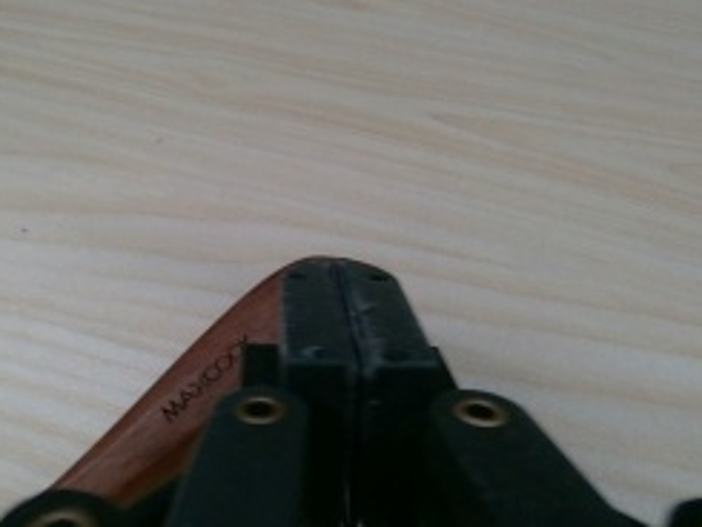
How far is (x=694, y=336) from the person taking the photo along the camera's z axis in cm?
16.4

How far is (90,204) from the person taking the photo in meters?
0.17

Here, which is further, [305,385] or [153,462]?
[153,462]

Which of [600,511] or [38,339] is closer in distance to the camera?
[600,511]

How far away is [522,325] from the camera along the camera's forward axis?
161mm

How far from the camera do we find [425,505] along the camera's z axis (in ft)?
0.23

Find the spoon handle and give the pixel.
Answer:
(196,399)

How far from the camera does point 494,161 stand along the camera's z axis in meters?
0.20

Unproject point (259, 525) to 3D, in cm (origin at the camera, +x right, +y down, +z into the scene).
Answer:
(-0.8, 2.3, 5.3)

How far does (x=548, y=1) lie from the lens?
253mm

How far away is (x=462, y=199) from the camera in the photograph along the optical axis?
0.19 meters

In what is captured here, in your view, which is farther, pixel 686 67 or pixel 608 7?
pixel 608 7

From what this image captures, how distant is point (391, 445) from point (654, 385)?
0.10 metres

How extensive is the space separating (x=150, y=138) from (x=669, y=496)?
6.47 inches

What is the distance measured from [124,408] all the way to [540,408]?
95mm

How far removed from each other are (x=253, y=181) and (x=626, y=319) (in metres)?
0.11

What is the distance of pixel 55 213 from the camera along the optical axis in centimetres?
17.0

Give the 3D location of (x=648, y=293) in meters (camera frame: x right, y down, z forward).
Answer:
(0.076, 0.008, 0.171)
